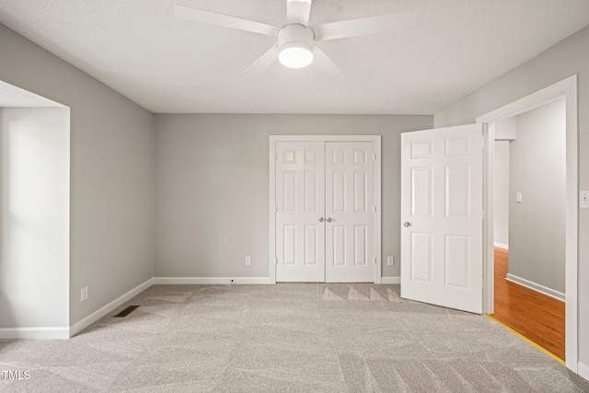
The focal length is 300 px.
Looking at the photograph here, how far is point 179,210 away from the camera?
433cm

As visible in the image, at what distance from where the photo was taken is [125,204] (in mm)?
3621

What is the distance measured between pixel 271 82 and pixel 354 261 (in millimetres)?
2659

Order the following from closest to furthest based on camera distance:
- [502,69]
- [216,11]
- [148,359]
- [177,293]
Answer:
[216,11] → [148,359] → [502,69] → [177,293]

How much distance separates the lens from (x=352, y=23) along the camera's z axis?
1526mm

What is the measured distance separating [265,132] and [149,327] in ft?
9.07

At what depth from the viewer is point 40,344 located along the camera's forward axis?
257cm

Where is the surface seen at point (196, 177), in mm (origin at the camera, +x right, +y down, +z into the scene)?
(-1398, -276, 4324)

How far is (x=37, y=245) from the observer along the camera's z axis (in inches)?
105

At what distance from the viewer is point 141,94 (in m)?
3.49

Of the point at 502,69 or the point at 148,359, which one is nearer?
the point at 148,359

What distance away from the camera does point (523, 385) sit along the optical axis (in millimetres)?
2021

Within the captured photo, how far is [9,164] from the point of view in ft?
8.70

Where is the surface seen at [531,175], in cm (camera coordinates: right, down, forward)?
(332, -30, 424)

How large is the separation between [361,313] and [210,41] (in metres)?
2.93

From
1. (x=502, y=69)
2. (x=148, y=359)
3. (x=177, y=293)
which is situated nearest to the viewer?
(x=148, y=359)

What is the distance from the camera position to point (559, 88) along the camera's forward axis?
231 cm

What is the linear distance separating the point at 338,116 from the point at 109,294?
142 inches

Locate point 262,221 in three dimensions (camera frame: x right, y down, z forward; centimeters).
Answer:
(-45, 35, 433)

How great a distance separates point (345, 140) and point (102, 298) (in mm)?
3494

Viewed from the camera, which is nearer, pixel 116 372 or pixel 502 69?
pixel 116 372

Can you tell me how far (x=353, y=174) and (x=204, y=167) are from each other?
6.98 feet

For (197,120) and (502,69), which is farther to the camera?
(197,120)
